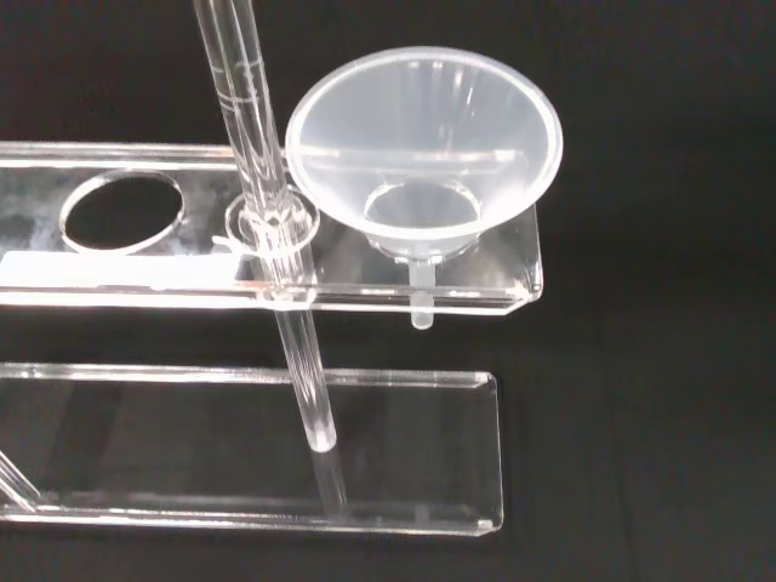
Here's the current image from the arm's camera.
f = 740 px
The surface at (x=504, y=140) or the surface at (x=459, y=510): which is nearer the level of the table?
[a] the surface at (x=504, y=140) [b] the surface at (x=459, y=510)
b
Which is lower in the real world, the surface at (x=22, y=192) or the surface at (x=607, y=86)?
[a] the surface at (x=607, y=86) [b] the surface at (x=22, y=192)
a
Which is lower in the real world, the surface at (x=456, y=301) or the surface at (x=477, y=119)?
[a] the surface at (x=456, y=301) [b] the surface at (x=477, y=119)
a
